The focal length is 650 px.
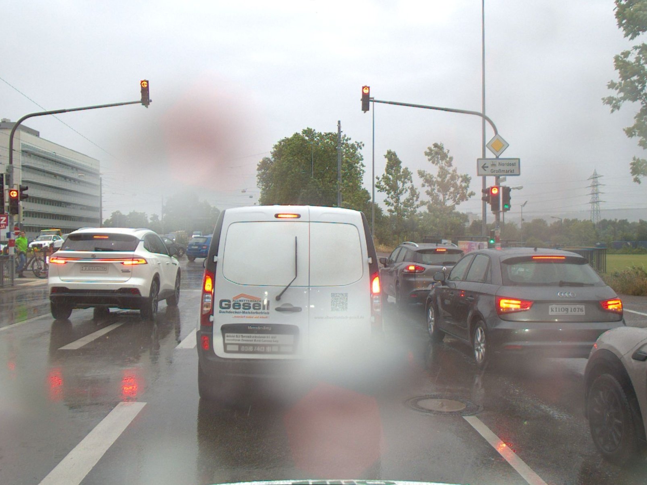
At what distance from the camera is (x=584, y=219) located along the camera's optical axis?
22.6 metres

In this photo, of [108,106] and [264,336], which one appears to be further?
[108,106]

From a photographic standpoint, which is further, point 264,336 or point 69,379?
point 69,379

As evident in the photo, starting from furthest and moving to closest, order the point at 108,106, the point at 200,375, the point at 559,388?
the point at 108,106 > the point at 559,388 > the point at 200,375

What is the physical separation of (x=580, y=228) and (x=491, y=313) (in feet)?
54.4

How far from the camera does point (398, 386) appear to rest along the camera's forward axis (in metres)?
5.89

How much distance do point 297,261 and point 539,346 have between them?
320 cm

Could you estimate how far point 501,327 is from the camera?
294 inches

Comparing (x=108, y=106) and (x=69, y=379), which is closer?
(x=69, y=379)

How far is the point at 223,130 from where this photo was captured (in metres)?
5.73

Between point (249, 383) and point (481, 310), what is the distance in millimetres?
3165

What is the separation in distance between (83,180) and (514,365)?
7661 millimetres

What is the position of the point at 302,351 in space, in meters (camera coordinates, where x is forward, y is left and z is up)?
(5.70, 0.19, -0.91)

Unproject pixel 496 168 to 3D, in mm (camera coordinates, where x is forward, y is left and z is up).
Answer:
(23244, -6127, 2505)

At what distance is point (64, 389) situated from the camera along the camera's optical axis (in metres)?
10.7

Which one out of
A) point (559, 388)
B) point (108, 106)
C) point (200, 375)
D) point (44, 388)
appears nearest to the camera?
point (200, 375)

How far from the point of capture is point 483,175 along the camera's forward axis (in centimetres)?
2325

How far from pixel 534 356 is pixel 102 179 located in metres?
7.64

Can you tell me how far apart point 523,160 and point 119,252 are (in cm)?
1632

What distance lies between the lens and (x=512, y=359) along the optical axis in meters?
7.37

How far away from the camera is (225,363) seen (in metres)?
5.66

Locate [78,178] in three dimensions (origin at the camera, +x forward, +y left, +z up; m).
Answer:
(11.13, 4.21, 1.05)

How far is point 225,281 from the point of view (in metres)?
5.75
